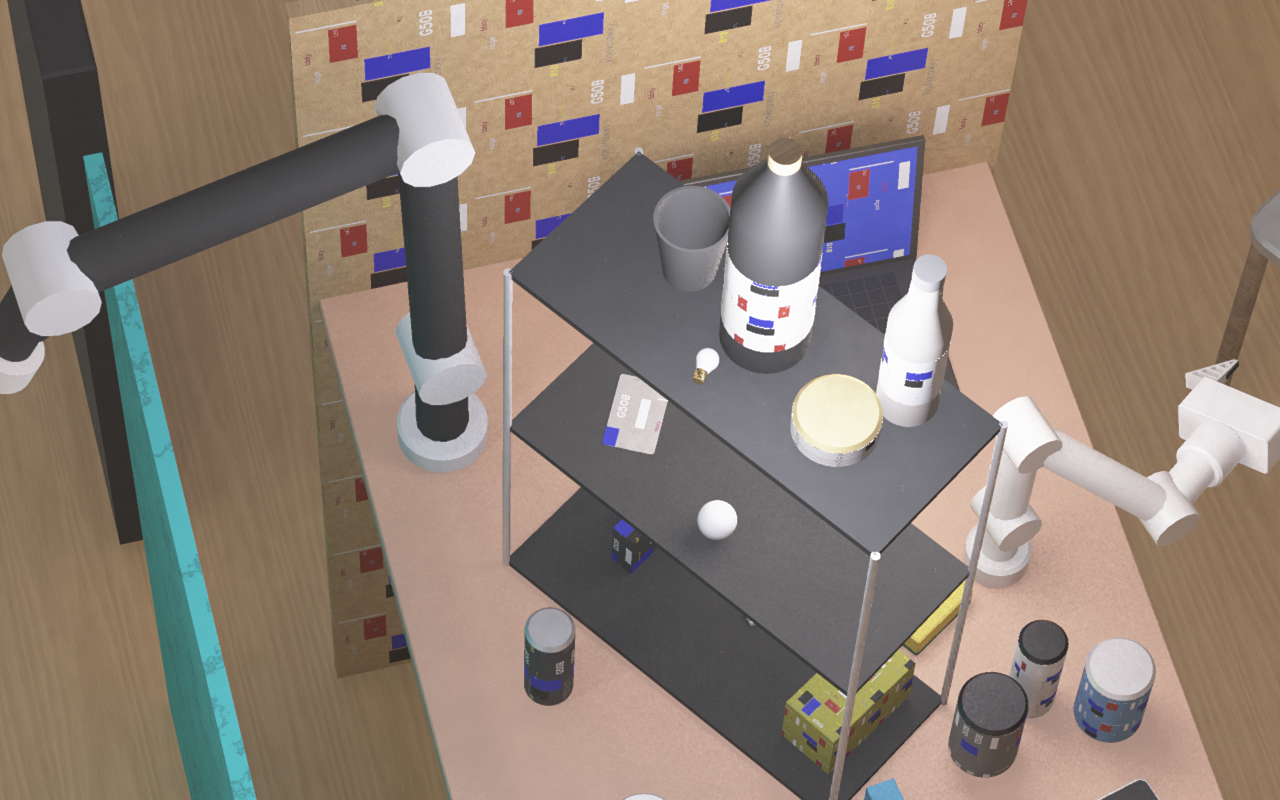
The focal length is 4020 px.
### Range to the can at [988, 724]?
4.17 metres

### How far do you reckon the can at [988, 724] is from the box at [826, 709]?
0.17 metres

### How far is the bottle at [916, 347] located from the surface at [1015, 507]?
0.62 metres

### What distance separates the surface at [226, 629] from the camera?
5.38 metres

### Compared with the bottle at [916, 347], is the surface at [813, 776] closer to the camera? (Y/N)
N

